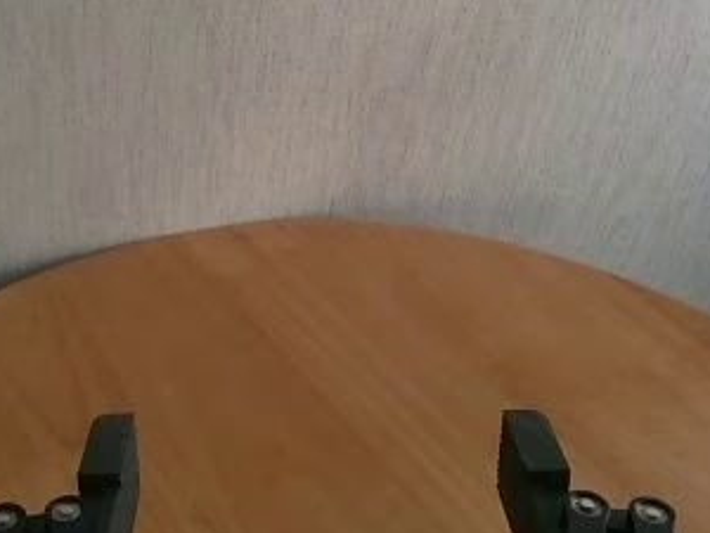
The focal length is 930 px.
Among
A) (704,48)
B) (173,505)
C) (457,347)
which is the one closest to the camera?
(173,505)

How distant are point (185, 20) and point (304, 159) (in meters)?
0.119

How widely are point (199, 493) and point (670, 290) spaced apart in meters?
0.496

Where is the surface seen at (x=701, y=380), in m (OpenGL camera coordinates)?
(0.172, -0.056, -0.492)

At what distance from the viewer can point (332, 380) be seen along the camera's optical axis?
45.6 cm

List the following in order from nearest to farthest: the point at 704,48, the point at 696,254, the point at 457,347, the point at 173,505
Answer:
1. the point at 173,505
2. the point at 457,347
3. the point at 704,48
4. the point at 696,254

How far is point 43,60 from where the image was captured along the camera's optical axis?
418mm

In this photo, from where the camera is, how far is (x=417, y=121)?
54.2 cm

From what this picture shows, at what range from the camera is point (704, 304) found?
2.646 feet

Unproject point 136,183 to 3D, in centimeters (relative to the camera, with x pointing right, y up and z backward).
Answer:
(-11.8, 4.4, -48.8)

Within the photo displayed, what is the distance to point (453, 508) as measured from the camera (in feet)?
1.353

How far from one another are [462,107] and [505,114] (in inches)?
1.33

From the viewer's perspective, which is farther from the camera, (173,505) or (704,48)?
(704,48)

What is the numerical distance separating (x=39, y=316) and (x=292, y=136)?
16.6cm

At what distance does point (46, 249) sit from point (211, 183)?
0.097 metres

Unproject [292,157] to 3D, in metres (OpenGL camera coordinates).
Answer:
(-0.036, 0.062, -0.521)

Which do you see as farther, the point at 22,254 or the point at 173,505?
the point at 22,254

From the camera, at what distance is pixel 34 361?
0.436 metres

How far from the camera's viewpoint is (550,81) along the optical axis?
565mm

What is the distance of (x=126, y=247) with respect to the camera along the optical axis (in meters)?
0.506

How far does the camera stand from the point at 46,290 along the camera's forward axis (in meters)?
0.473

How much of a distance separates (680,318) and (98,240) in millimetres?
319
